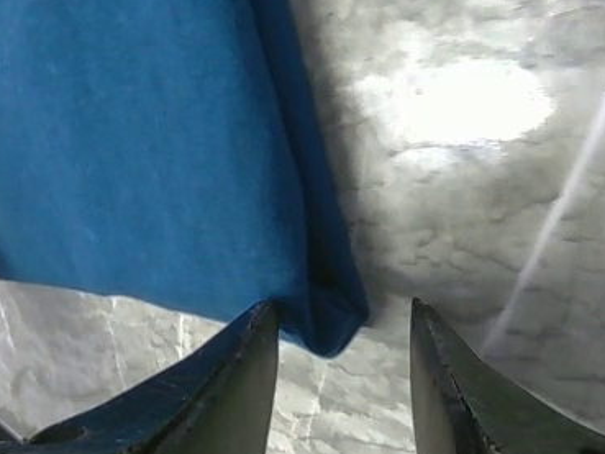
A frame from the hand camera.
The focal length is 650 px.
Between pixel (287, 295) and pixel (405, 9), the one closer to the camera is pixel (405, 9).
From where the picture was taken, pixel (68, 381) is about three hundred seventy-nine millimetres away.
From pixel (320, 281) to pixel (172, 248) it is fifty-three millimetres.
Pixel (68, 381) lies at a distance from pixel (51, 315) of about fifty-three millimetres.
